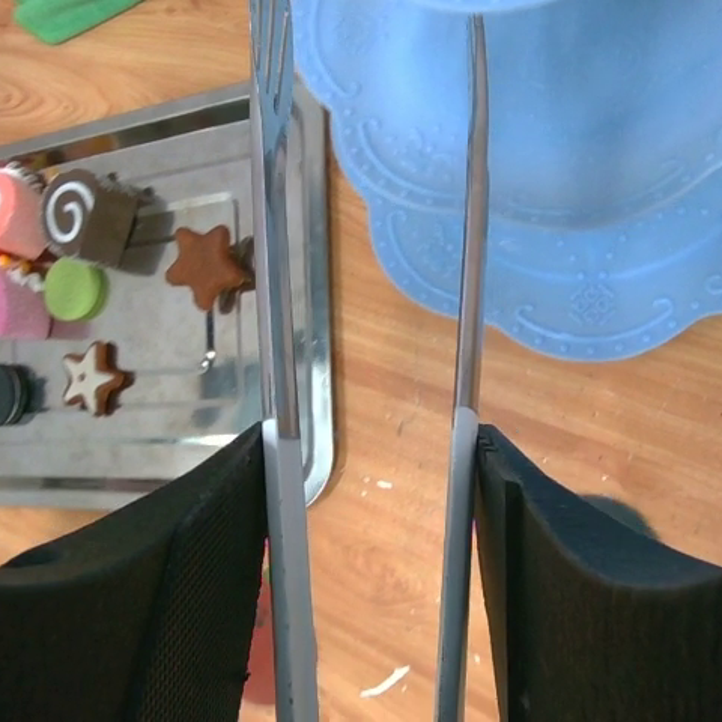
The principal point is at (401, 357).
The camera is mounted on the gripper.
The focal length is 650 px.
### Tell me the x, y, z offset in inches from the gripper's fingertips to the brown star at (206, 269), along camera axes x forward, y left, z up.
9.2, 4.3, 2.8

